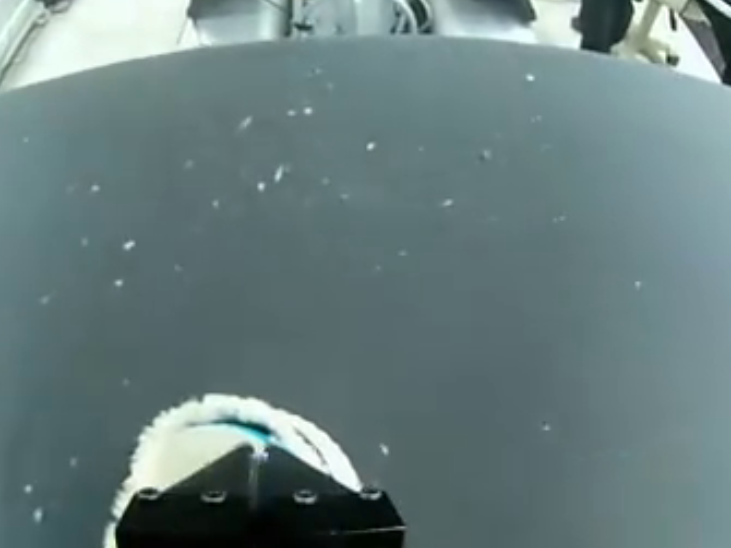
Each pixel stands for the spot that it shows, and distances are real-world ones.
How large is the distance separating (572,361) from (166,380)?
16.4cm

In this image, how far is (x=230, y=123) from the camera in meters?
0.21

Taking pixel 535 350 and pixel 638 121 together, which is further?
pixel 638 121

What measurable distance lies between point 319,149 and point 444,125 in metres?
0.06

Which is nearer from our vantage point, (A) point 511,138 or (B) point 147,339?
(B) point 147,339

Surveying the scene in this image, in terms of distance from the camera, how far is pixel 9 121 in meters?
0.23

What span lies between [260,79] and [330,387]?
0.531 feet

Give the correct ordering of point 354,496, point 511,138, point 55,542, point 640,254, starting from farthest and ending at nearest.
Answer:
point 511,138 → point 640,254 → point 55,542 → point 354,496

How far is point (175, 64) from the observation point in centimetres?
23.6

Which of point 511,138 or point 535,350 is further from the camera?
point 511,138

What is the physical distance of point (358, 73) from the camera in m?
0.23

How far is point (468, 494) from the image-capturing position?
0.505ft

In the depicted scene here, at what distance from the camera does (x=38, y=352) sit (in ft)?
0.56

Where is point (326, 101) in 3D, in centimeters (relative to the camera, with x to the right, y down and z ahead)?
(-1.7, -8.6, 21.9)

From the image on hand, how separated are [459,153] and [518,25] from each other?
841mm

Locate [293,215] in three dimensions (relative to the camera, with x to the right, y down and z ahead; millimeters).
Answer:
(-30, -25, 195)

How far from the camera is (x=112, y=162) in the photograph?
20.9cm

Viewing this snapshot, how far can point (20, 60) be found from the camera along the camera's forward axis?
1.31 metres

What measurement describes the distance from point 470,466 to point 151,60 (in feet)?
0.90

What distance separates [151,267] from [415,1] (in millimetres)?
939

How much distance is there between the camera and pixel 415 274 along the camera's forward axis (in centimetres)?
18.5

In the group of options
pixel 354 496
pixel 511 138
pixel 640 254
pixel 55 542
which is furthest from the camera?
pixel 511 138

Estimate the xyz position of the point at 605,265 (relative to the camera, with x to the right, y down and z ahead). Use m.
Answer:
(0.109, -0.004, 0.187)
